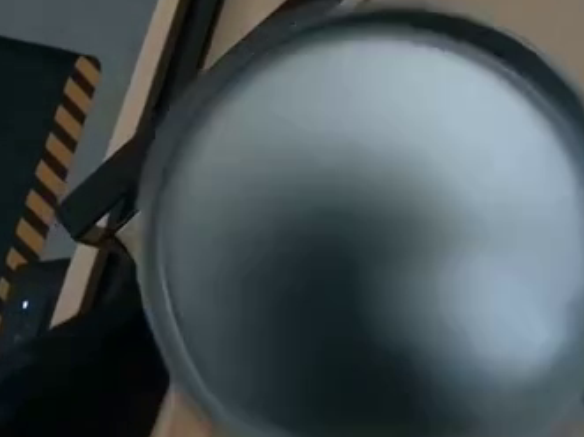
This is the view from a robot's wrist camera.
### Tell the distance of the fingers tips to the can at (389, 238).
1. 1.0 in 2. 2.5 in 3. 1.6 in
3. 1.6 in

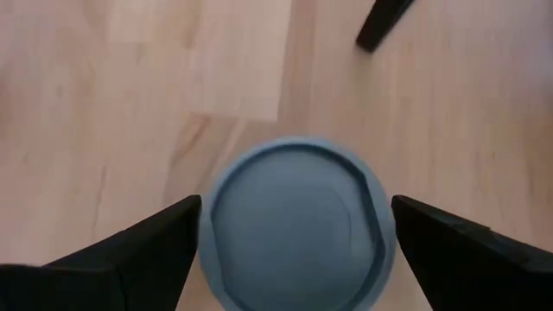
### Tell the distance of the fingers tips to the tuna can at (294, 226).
0.6 in

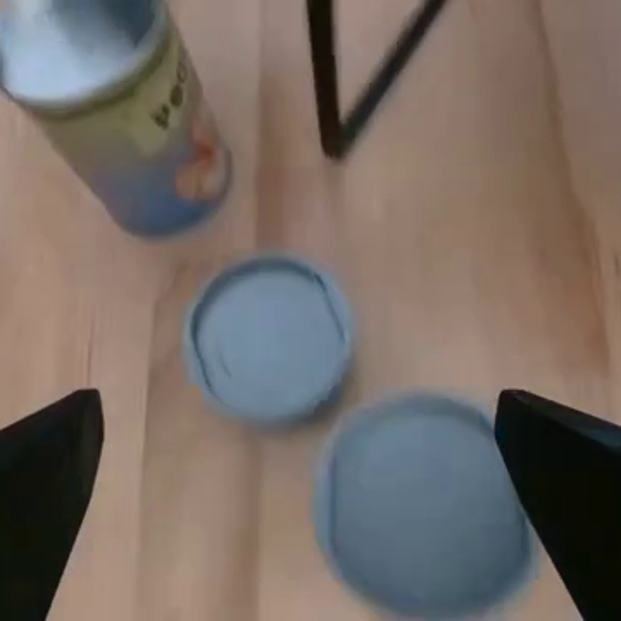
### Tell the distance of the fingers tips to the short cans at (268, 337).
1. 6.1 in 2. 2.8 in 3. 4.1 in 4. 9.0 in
3. 4.1 in

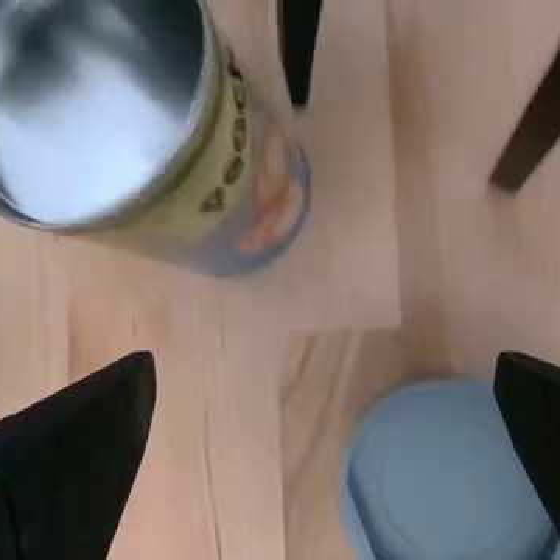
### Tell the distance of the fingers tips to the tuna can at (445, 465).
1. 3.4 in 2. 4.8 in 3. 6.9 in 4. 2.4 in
4. 2.4 in

